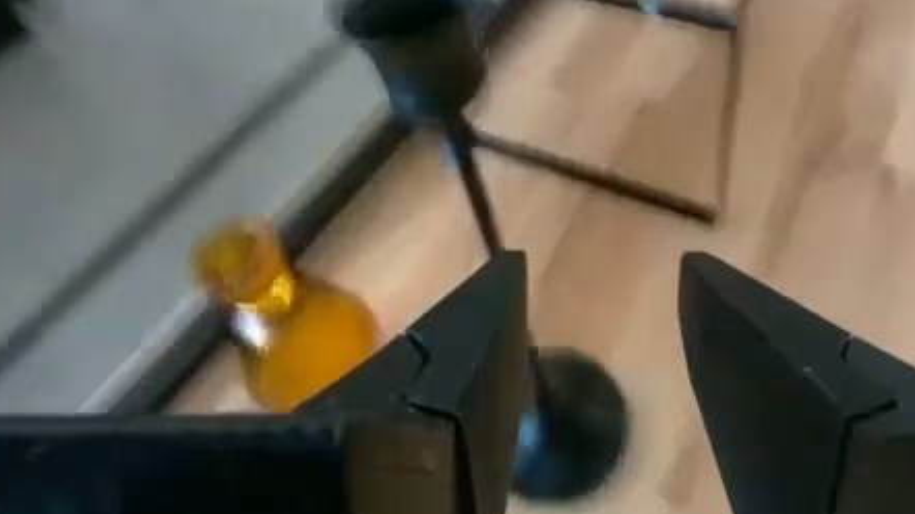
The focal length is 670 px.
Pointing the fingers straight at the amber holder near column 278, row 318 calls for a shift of 5.2 in to the left and 4.6 in down.
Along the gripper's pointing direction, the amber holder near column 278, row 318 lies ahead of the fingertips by 6.5 in.
